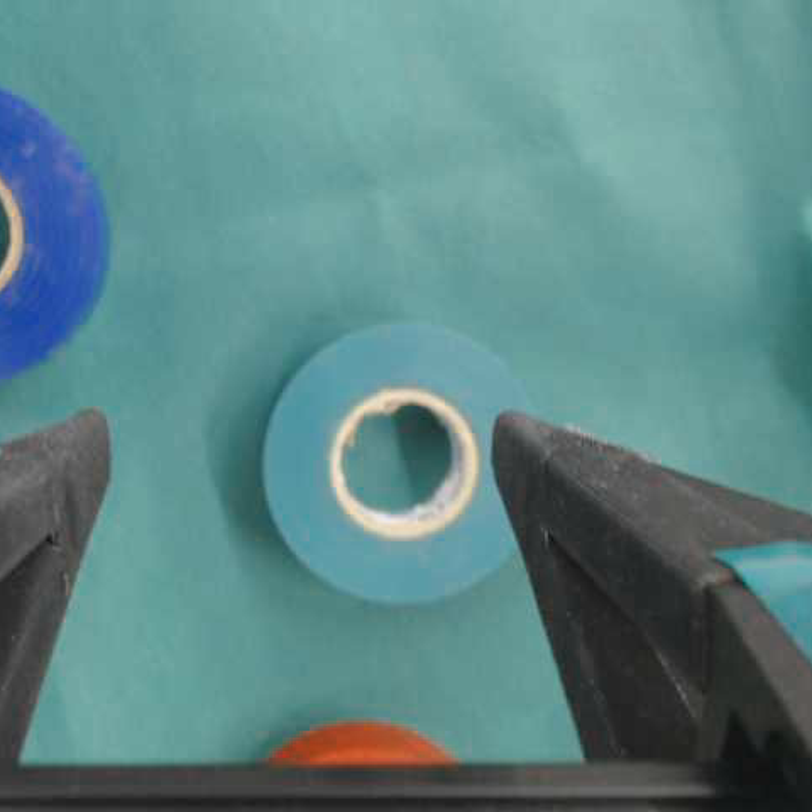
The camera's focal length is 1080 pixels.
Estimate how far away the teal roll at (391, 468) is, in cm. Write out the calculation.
True size: about 7.2 cm
Edges: (379, 600), (405, 326)
Apparent size = sqrt((405 - 379)^2 + (600 - 326)^2) = 275 px
Distance = focal length * true size / apparent size = 1080 * 7.2 / 275 = 28.3 cm
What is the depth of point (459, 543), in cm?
28.3
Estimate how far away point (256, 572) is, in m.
0.295
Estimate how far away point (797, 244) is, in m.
0.297
